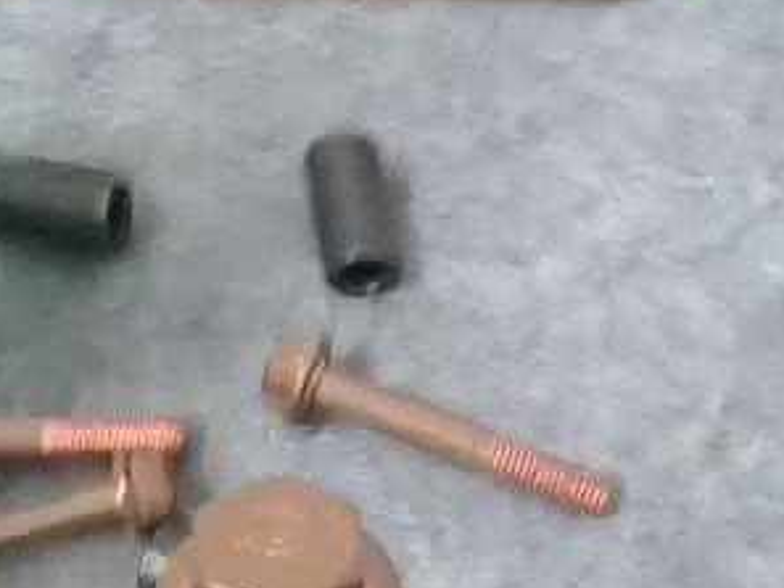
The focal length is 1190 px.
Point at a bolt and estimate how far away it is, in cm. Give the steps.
Location: (304, 381)
Endpoints: (268, 367), (598, 472)
Size in the image = √((598 − 268)² + (472 − 367)²) = 346 px
Physical size ≈ 7.1 cm
Distance = focal length × physical size ÷ size in the image = 1190 × 7.1 ÷ 346 = 24.4 cm
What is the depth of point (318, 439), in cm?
25.5
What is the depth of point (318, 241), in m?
0.27
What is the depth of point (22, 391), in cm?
26.2
